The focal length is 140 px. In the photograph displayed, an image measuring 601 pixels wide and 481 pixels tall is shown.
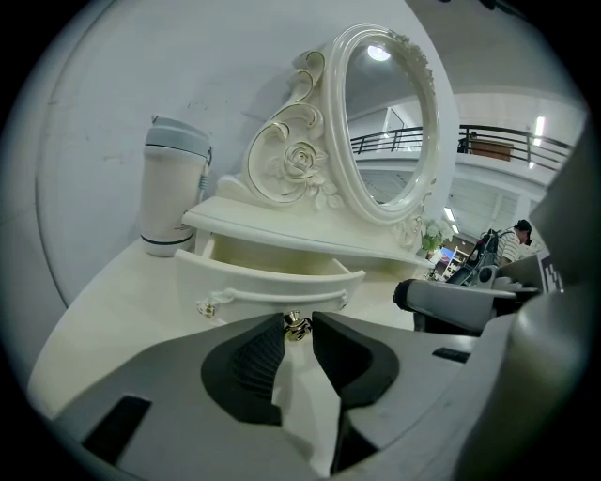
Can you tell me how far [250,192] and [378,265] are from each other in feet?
1.354

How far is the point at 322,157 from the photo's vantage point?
247 millimetres

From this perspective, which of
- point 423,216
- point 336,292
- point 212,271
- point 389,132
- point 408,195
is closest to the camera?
point 212,271

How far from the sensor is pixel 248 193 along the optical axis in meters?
0.222

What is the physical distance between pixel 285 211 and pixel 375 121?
559.4 centimetres

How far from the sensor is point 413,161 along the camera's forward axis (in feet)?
8.688

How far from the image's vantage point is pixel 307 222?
0.285 metres

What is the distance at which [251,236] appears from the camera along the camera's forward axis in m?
0.117

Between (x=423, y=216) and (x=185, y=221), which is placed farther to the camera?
(x=423, y=216)

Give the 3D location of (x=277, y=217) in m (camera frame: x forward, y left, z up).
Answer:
(0.219, 0.036, 0.036)

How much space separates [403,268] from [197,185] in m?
0.577

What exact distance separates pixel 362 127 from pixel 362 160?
1391 millimetres

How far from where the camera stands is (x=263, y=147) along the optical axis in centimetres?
20.1

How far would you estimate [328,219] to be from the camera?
311 millimetres

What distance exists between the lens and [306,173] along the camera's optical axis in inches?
9.07

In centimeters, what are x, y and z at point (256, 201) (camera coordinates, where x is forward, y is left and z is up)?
(23.3, 7.4, 6.7)

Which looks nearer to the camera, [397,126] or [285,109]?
[285,109]

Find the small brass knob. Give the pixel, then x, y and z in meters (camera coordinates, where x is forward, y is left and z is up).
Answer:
(296, 327), at (0.099, 0.003, -0.067)

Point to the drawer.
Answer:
(273, 281)
